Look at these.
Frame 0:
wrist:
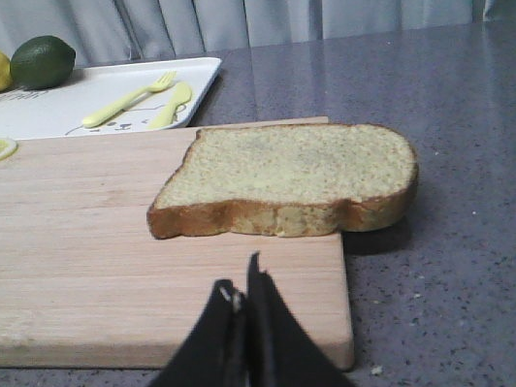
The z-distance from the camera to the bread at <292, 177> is 27.3 centimetres.
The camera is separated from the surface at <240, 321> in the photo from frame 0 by 9.3 centimetres.
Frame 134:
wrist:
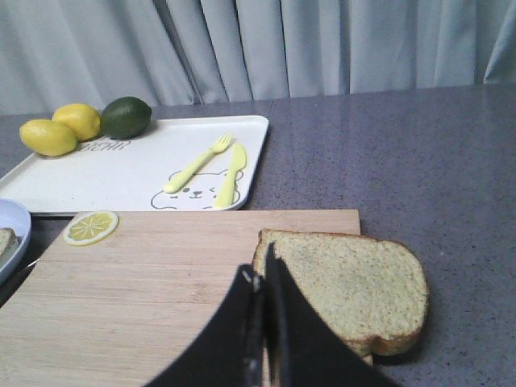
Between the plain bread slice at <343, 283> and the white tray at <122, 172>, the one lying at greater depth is the white tray.
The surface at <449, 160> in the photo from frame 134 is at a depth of 50.8 centimetres.
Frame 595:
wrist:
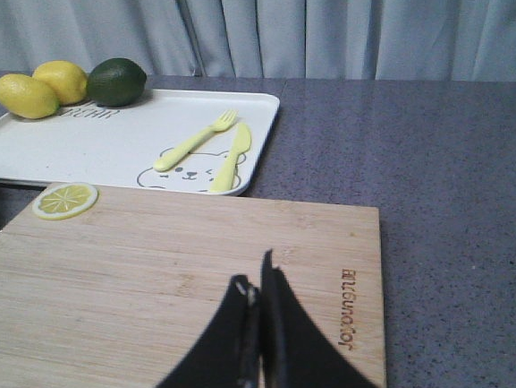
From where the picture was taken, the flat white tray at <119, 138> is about 56.1 centimetres away.
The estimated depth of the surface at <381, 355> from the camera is 27.4 centimetres.
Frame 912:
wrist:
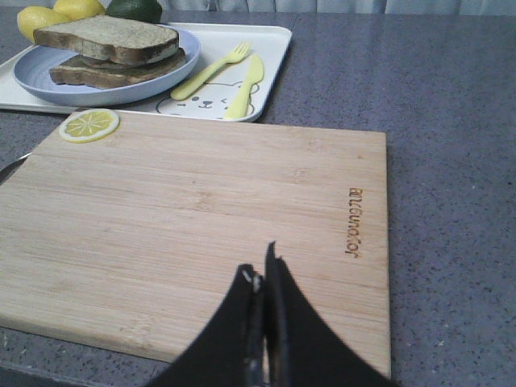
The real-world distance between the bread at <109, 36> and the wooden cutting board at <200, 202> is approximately 25.8 centimetres.
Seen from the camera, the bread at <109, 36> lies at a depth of 45.5 centimetres.
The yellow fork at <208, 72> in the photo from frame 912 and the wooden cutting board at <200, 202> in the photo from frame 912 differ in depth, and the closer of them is the wooden cutting board.
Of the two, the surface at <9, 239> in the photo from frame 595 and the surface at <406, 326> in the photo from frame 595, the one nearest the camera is the surface at <406, 326> in the photo from frame 595.
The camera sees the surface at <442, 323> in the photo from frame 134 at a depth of 31.6 centimetres.
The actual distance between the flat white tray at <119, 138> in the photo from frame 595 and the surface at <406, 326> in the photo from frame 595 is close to 40.8 centimetres.
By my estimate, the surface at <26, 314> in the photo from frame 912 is 25.1 centimetres from the camera.
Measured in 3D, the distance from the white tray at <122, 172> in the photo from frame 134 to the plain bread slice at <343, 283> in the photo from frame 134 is 38.0 centimetres.
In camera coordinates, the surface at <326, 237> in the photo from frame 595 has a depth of 36.8 centimetres.
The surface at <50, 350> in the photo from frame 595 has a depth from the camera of 28.7 centimetres.
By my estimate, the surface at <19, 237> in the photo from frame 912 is 29.9 centimetres from the camera.
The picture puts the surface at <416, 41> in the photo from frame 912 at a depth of 57.3 centimetres.
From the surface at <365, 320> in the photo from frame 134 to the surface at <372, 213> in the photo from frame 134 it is 17.1 centimetres.
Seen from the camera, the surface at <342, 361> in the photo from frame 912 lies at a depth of 6.7 centimetres.
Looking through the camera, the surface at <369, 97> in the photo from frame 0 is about 47.3 centimetres away.
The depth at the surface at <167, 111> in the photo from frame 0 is 47.5 centimetres.
